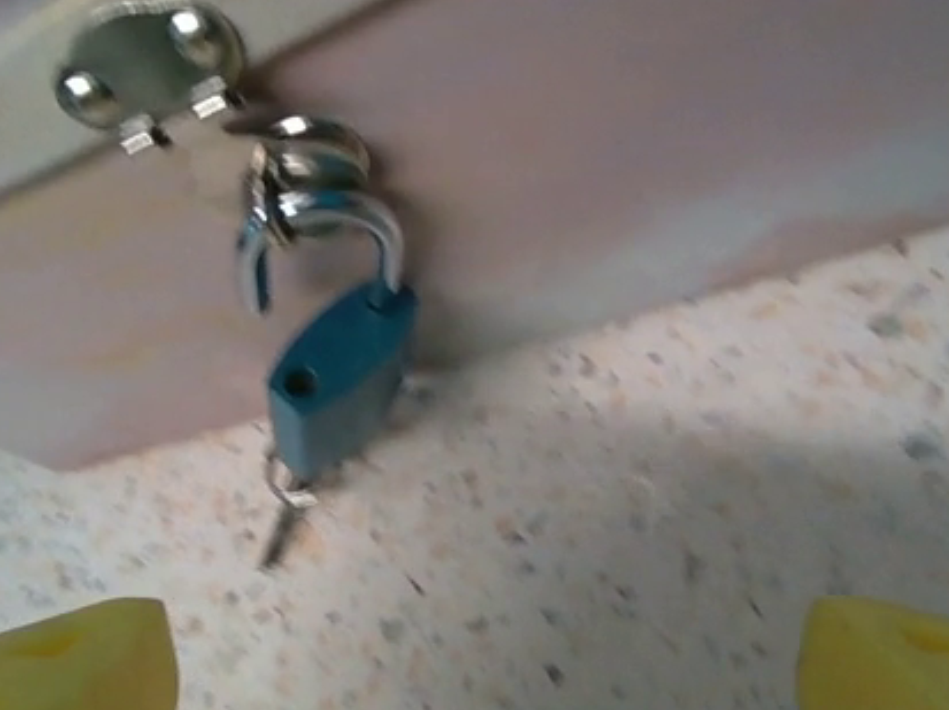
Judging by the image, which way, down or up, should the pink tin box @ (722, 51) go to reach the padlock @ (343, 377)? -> down
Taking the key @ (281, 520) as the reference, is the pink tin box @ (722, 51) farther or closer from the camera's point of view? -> closer
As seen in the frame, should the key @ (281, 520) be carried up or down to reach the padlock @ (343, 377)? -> up
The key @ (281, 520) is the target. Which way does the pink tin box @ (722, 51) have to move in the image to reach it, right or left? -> left
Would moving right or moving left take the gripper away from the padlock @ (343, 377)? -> right
